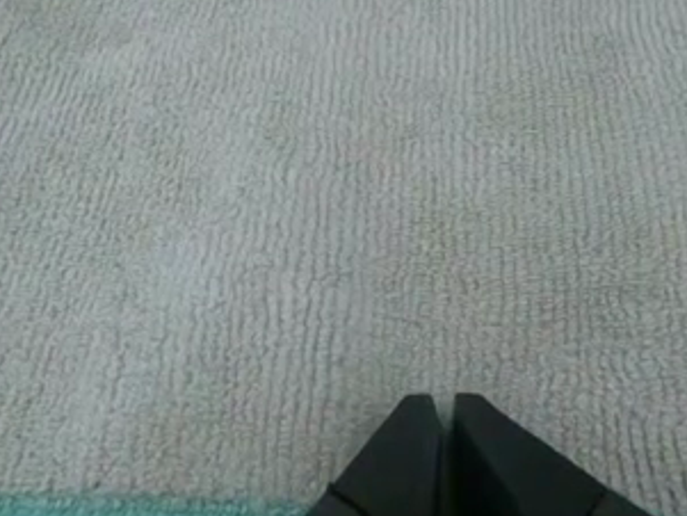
<question>dist the spot at pixel (51, 457) to the spot at pixel (97, 441), in cm?</question>
<answer>Estimated: 0.6 cm.</answer>
<question>Depth of the spot at pixel (471, 352) from the viewer, in cm?</question>
<answer>Looks like 10.3 cm.</answer>
<question>does the spot at pixel (343, 332) exceed 4.5 cm in distance from the camera</question>
<answer>yes</answer>
<question>Say the depth of the spot at pixel (53, 355). In cm, please.</question>
<answer>Close to 10.2 cm.</answer>
<question>Quick one: depth of the spot at pixel (37, 416), in cm?</question>
<answer>About 9.8 cm.</answer>
<question>distance camera the spot at pixel (482, 334)
In cm, please.</question>
<answer>10.4 cm or so.</answer>
<question>How far away from the viewer does the spot at pixel (51, 457) sit, in cm?</question>
<answer>Its depth is about 9.5 cm.</answer>
